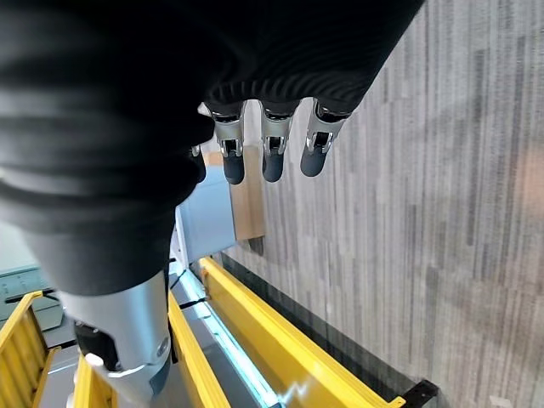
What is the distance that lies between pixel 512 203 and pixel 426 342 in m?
0.385

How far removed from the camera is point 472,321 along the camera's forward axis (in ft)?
1.835

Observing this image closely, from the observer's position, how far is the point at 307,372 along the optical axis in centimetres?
86.7

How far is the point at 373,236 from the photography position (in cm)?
72.8

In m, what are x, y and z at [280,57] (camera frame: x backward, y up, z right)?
(-0.063, 0.037, 0.005)

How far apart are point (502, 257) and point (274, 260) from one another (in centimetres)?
83.9

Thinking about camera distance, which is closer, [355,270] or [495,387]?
[495,387]

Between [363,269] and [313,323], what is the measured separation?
15.90 inches

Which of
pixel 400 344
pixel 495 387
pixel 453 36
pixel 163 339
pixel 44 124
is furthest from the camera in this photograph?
pixel 400 344

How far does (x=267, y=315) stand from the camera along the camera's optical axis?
1.081m

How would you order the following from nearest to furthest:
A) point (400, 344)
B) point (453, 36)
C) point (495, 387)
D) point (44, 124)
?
point (44, 124) < point (453, 36) < point (495, 387) < point (400, 344)

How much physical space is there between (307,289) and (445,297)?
1.700 feet

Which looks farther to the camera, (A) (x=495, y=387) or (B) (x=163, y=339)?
(A) (x=495, y=387)

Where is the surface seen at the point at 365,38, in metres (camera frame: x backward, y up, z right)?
(-0.062, 0.041, 0.024)

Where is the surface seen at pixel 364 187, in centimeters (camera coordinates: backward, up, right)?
(-71.8, 7.9, 28.1)

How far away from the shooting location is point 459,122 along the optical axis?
499 millimetres

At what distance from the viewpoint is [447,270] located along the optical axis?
58.4cm

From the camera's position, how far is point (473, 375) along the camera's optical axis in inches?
22.75

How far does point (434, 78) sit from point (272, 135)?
1.737 feet

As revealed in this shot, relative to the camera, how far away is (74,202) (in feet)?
0.165

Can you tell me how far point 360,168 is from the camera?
2.348ft

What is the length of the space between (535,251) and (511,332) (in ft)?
0.556

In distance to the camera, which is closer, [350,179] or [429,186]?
[429,186]
